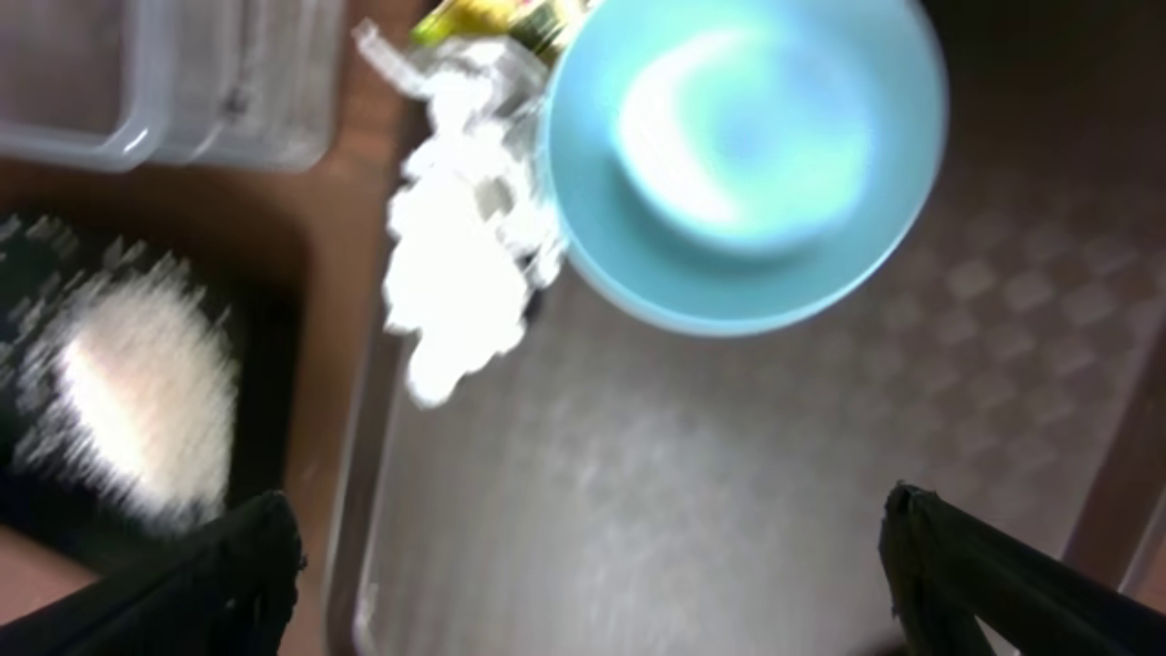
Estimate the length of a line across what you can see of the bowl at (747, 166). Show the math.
True span: about 12.4 cm
Edges: (545, 168), (939, 168)
Apparent span = 939 - 545 = 394 px
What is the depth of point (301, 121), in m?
0.262
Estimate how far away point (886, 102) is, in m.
0.189
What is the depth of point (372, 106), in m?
0.274
